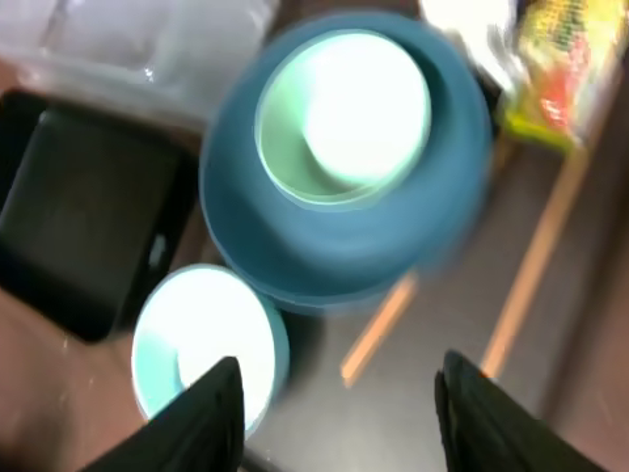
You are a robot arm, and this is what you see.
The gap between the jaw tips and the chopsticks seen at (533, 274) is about 8.2in.
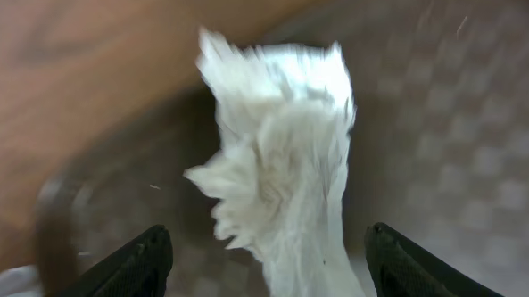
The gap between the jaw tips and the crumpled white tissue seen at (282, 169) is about 1.5in.
